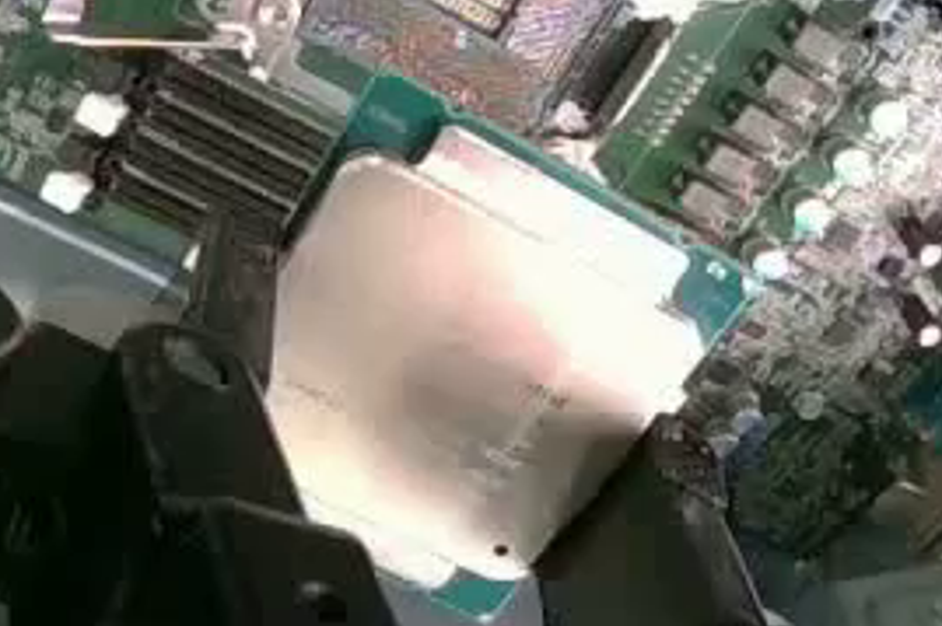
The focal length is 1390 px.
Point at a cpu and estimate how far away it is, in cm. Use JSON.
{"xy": [481, 372], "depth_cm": 14.7}
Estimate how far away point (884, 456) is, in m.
0.345
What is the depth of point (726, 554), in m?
0.136
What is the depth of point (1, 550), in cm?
10.9
